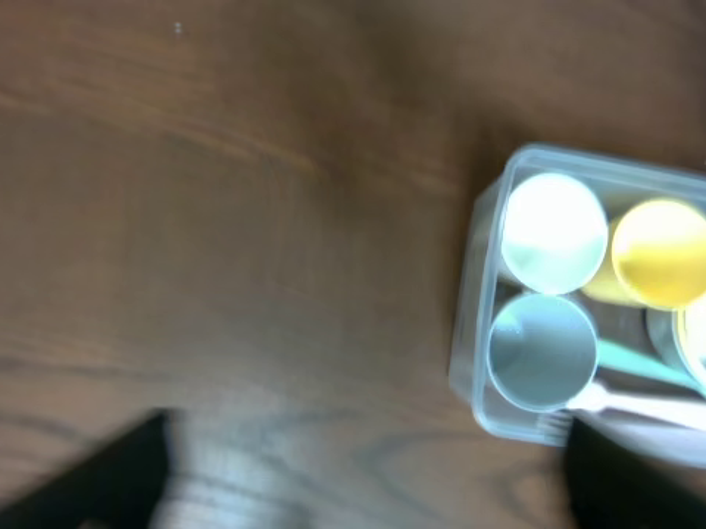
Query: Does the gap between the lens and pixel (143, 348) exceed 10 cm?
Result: yes
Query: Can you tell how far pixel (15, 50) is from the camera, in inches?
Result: about 15.0 in
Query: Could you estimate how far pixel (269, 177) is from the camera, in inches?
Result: about 15.3 in
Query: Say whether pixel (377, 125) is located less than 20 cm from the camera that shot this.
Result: no
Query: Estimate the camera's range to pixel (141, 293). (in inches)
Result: about 14.7 in
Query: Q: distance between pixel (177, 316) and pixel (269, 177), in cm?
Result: about 13.3 cm
